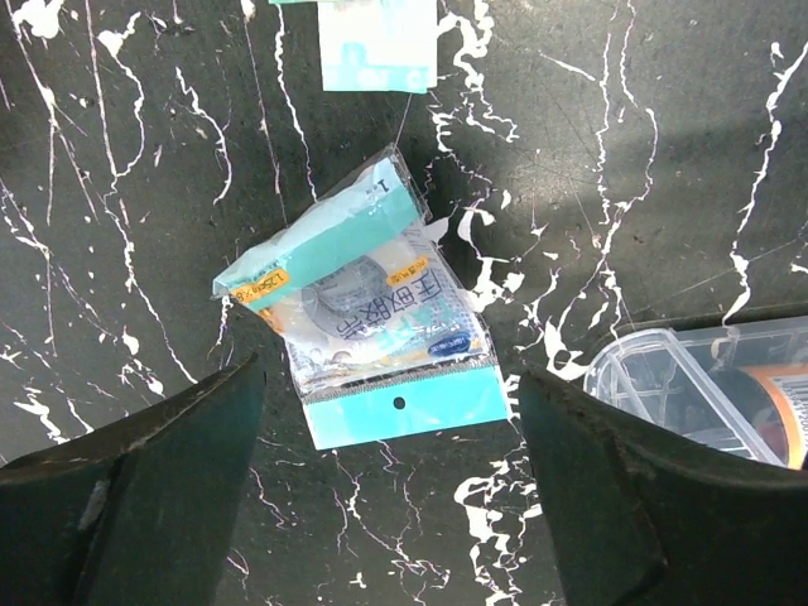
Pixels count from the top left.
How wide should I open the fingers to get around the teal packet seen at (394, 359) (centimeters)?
7.0cm
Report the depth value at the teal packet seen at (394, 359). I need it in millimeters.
172mm
